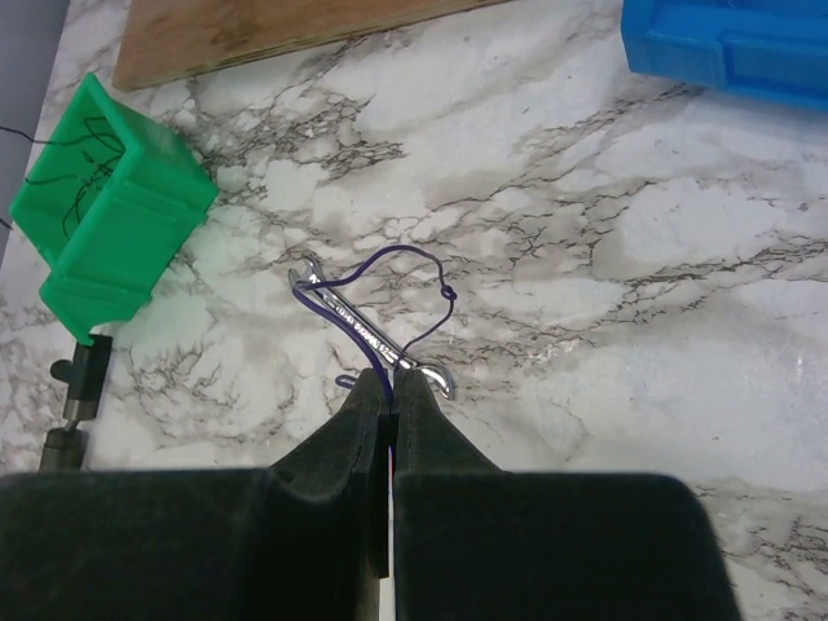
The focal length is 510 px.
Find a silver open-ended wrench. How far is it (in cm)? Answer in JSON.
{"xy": [390, 352], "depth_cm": 30.5}
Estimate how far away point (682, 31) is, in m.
0.199
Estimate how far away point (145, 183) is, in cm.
36.0
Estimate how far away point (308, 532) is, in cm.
4.7
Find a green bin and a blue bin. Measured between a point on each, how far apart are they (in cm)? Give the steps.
Green bin: at (117, 193), depth ≈ 35.0 cm
Blue bin: at (757, 48), depth ≈ 18.8 cm
Difference across the image ≈ 33.7 cm
Depth difference = 35.0 − 18.8 = 16.2 cm
Straight-line distance = √(difference across the image² + depth difference²) = √(33.7² + 16.2²) = 37.4 cm
